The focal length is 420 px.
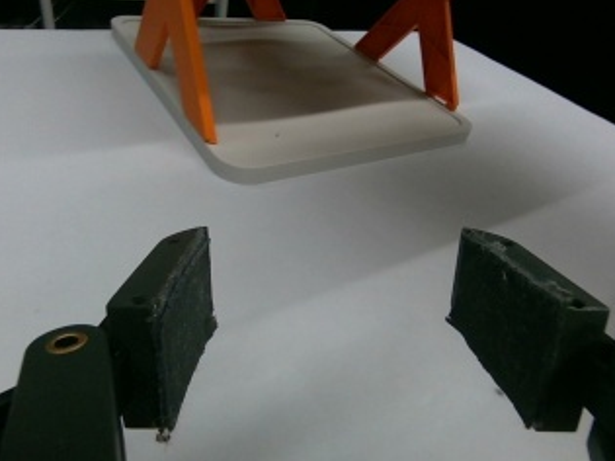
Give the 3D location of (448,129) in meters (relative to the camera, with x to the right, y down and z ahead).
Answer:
(0.117, -0.084, 0.354)

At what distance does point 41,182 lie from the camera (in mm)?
219

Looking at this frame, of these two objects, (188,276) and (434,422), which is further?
(434,422)

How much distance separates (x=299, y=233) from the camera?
9.14 inches

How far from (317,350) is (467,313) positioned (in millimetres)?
91

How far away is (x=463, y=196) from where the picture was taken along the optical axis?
299 millimetres

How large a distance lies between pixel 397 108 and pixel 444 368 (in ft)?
0.808

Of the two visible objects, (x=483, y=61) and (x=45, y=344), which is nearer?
(x=45, y=344)

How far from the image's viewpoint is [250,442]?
0.145 m

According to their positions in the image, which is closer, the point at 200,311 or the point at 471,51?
the point at 200,311

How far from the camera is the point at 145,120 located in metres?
0.286

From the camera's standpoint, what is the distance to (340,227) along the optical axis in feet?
0.799

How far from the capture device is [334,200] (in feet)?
0.859

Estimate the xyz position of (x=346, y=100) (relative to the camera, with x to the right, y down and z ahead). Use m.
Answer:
(0.033, -0.110, 0.358)

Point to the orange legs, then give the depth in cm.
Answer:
(180, 53), 25.5 cm

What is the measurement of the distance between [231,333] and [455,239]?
15.2 cm

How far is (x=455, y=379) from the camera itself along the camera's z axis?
0.182m

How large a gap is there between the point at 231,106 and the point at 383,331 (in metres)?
0.200
